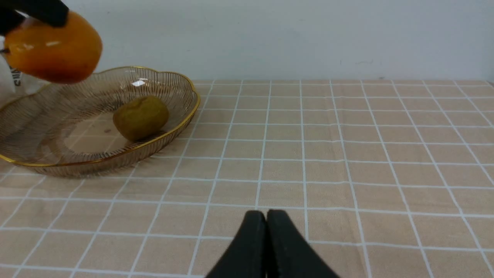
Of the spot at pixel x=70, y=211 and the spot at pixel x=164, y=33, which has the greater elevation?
The spot at pixel x=164, y=33
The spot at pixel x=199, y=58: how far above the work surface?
3.5 cm
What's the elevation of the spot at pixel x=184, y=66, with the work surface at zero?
2.1 cm
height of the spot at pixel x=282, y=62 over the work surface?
2.9 cm
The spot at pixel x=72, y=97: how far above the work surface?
2.0 cm
